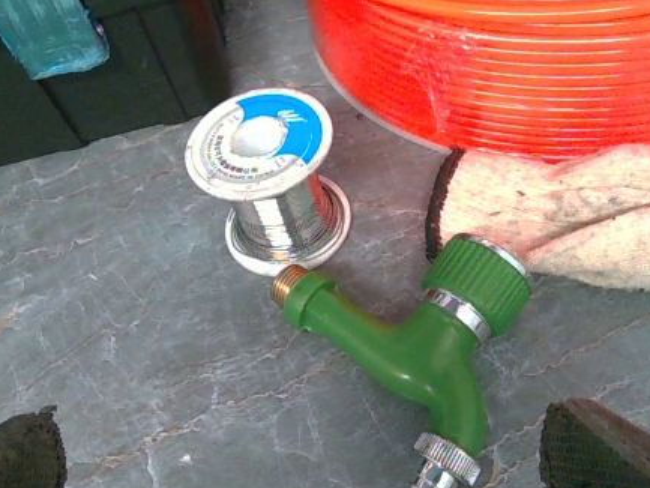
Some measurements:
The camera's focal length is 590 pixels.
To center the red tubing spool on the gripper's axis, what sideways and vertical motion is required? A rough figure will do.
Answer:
Right: 102 millimeters, up: 38 millimeters
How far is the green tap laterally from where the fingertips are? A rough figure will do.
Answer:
Right: 70 millimeters
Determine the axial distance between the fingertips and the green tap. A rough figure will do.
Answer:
117 millimeters
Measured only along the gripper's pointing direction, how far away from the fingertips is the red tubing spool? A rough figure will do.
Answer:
166 millimeters
